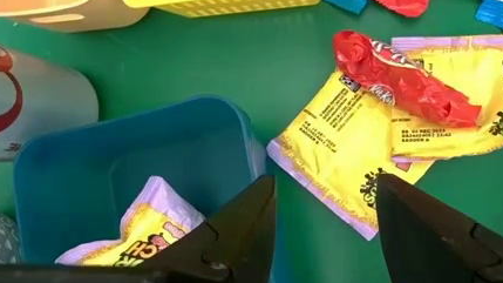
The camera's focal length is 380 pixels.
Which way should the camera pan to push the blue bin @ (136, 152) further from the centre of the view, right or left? right
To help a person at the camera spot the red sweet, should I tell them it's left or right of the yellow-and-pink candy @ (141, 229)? right
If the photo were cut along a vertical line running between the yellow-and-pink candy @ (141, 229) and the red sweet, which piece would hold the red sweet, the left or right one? right
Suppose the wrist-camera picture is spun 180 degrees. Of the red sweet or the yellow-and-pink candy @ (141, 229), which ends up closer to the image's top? the yellow-and-pink candy
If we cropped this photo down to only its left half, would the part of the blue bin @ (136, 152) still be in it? yes
